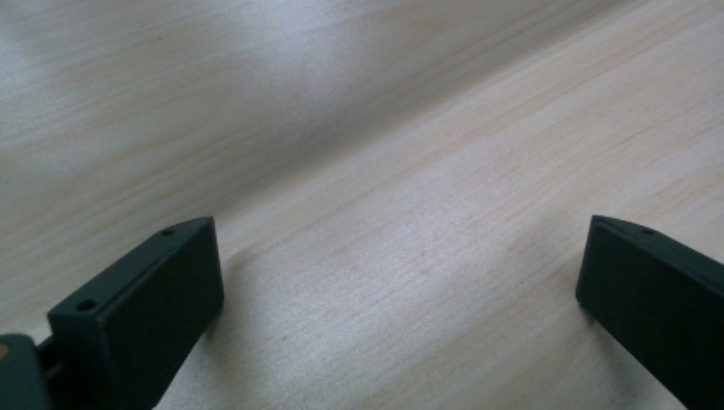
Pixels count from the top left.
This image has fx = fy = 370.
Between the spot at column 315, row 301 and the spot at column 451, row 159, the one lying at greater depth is the spot at column 451, row 159.
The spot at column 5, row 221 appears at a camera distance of 11.6 centimetres.
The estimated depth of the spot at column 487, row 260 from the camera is 10.9 centimetres.
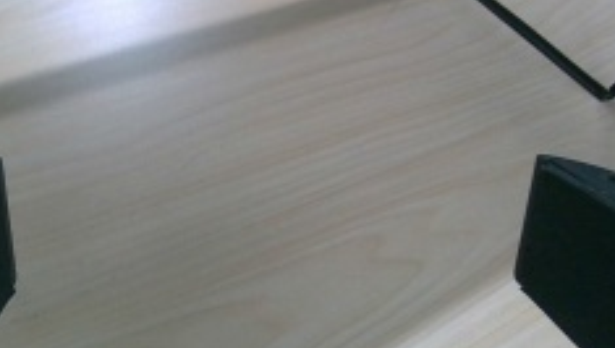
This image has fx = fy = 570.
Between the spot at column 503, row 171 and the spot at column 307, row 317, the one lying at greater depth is the spot at column 503, row 171.
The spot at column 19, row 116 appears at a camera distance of 27.9 centimetres.
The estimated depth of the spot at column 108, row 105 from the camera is 29.8 centimetres.
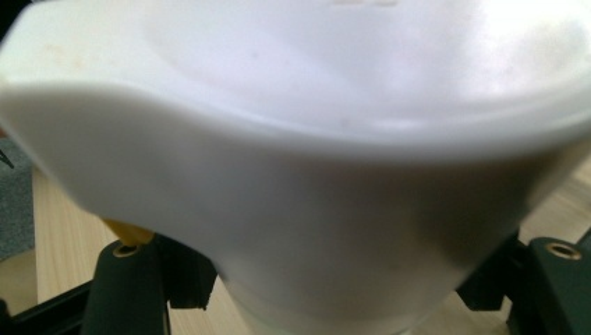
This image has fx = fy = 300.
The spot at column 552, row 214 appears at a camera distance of 23.7 centimetres.
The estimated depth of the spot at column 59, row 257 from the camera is 24.3 centimetres.
